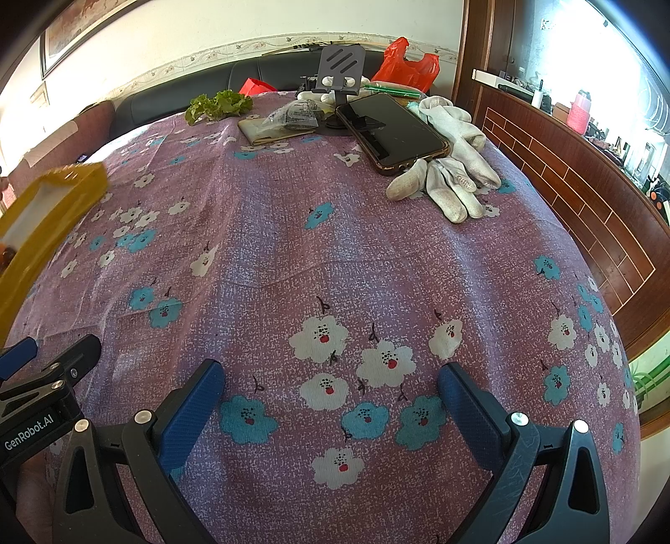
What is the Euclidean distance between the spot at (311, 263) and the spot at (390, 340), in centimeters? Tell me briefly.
As the crow flies, the spot at (311, 263) to the spot at (390, 340) is 6.3cm.
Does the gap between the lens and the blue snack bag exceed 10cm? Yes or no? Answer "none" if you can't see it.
none
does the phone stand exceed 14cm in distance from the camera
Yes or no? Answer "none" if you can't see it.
Yes
